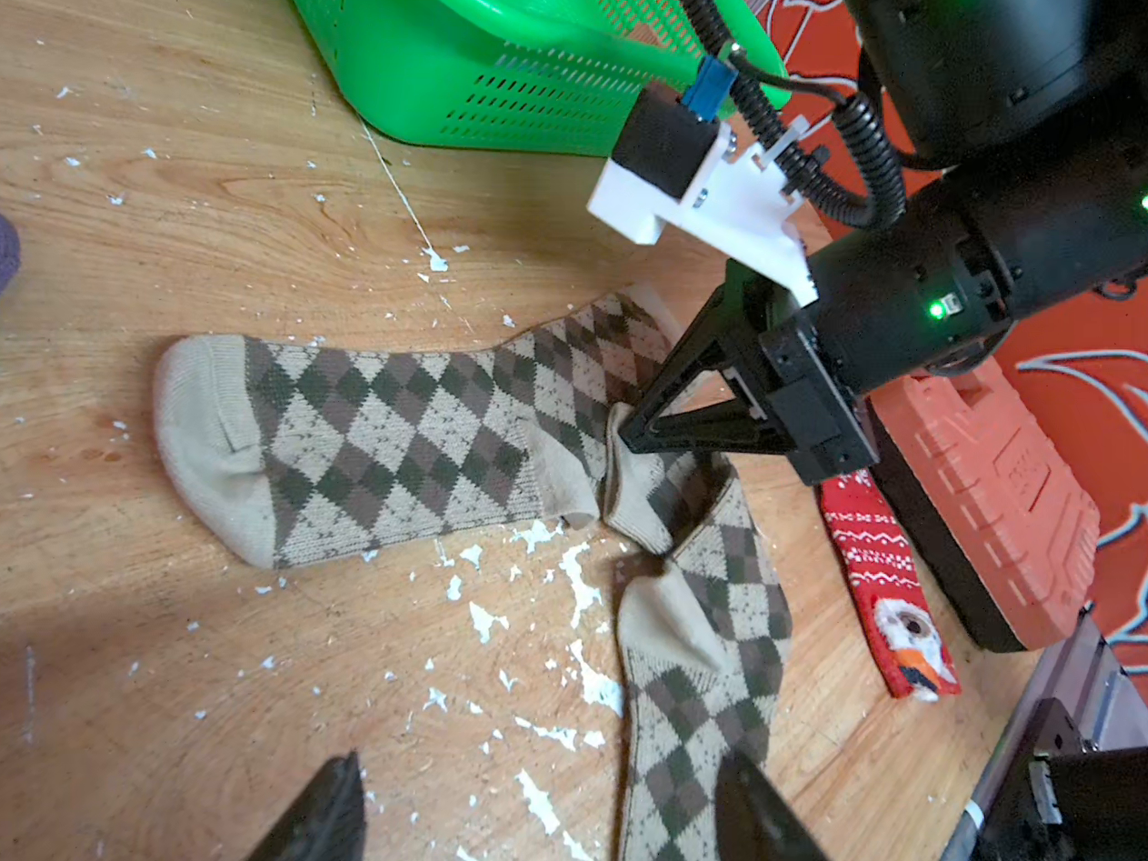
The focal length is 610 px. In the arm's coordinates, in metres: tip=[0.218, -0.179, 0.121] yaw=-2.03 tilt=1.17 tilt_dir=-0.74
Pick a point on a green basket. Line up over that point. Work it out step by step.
Green basket: pixel (494, 25)
Going straight down, the gripper lands at: (321, 835)
Offset right in the picture: about -0.012 m (as if seen from straight overhead; perspective puts the point's pixel right of the landing spot)
Offset up in the picture: about 0.245 m
Picture right, in the arm's axes = (cos(yaw), sin(yaw)) = (cos(-2.03), sin(-2.03)) = (-0.443, -0.896)
Picture up, in the arm's axes = (-sin(yaw), cos(yaw)) = (0.896, -0.443)
Move = offset right * picture right + offset up * picture up = -0.012 * (-0.443, -0.896) + 0.245 * (0.896, -0.443) = (0.225, -0.098) m
Target = tip + move = (0.218, -0.179) + (0.225, -0.098) = (0.443, -0.277) m
Length of the move = sqrt(0.225^2 + (-0.098)^2) = 0.245 m
Lined up already (within 0.02 m)? 0.245 >= 0.02, so no
